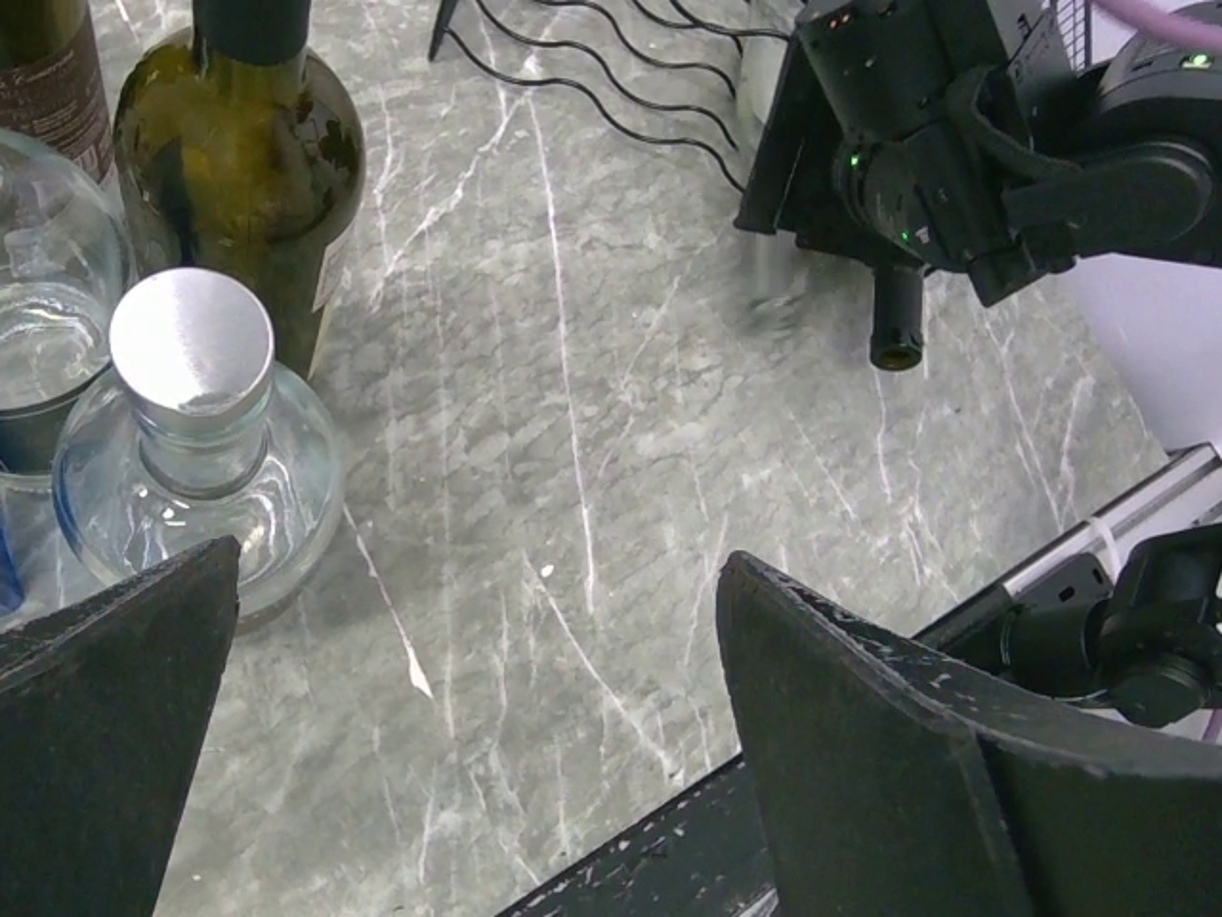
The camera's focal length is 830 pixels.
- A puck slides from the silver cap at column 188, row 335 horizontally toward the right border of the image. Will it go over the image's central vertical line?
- Yes
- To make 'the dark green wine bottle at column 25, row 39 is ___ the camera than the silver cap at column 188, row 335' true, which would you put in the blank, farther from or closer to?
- Farther from
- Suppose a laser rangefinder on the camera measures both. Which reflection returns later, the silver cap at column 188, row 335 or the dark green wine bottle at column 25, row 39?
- The dark green wine bottle
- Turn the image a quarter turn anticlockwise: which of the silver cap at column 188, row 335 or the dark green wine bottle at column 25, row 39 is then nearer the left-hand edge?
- The dark green wine bottle
